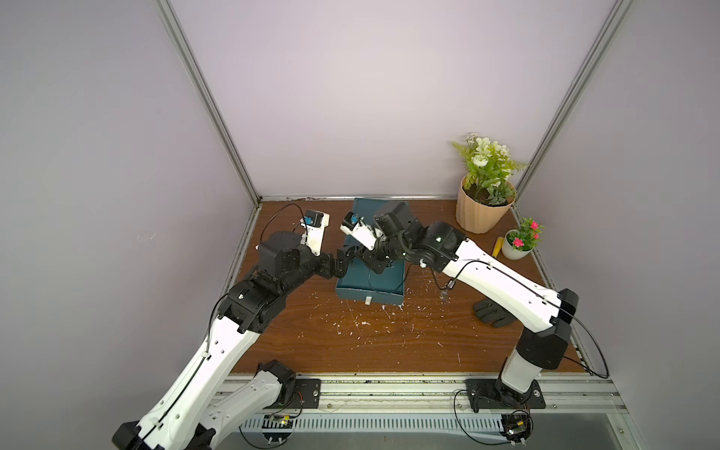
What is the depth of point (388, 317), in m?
0.89
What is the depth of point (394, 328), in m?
0.87
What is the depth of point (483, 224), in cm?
104.2
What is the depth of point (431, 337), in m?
0.85
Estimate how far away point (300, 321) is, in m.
0.89
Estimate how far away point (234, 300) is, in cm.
45.4
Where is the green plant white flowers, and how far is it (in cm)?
(490, 164), 91.4 cm
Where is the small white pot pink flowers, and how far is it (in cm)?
(516, 245), 93.2 cm
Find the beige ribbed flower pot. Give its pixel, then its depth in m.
(474, 217), 1.016 m
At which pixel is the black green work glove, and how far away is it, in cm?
(486, 307), 89.4 cm
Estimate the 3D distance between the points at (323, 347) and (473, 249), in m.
0.59
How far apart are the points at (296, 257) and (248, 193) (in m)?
0.85
